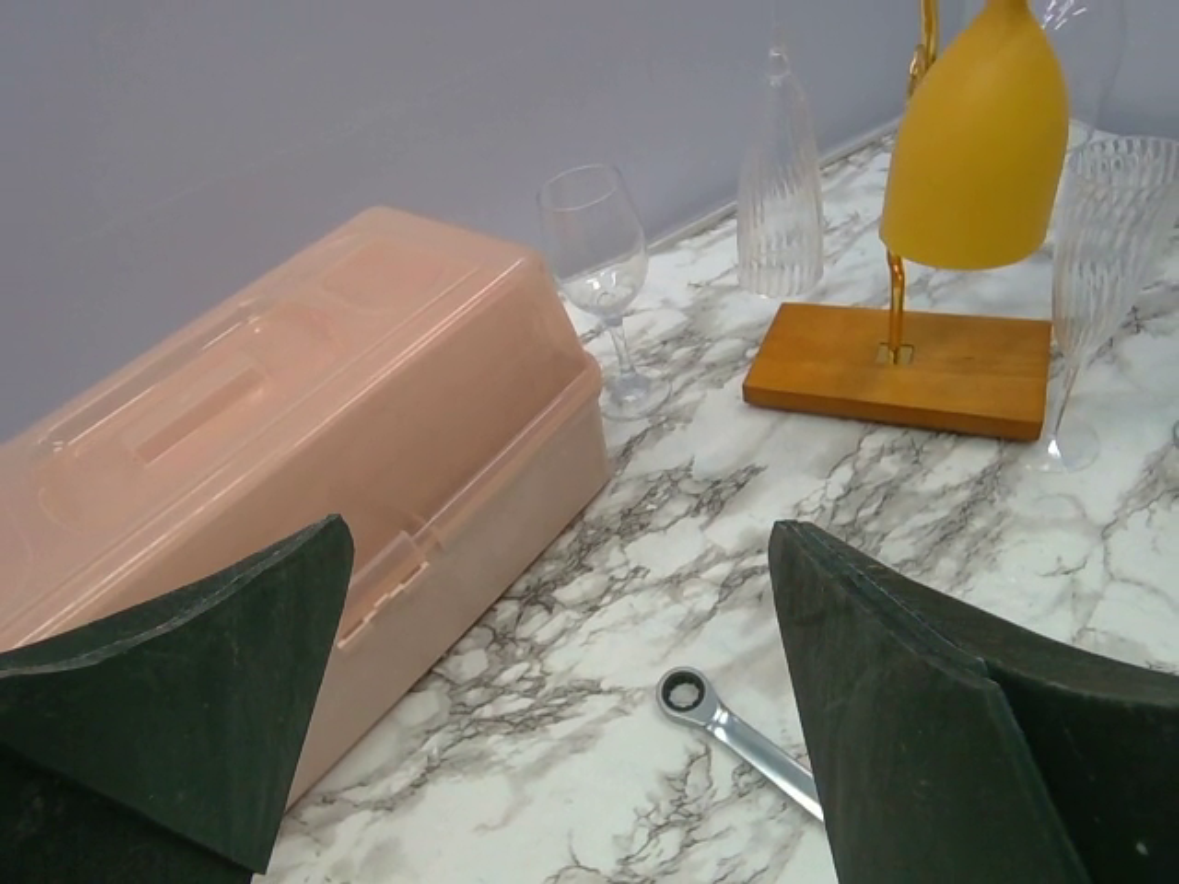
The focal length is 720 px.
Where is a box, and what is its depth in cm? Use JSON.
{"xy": [402, 385], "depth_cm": 39.4}
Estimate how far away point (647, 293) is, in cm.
74.6
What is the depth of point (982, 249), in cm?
34.8
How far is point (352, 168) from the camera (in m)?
0.63
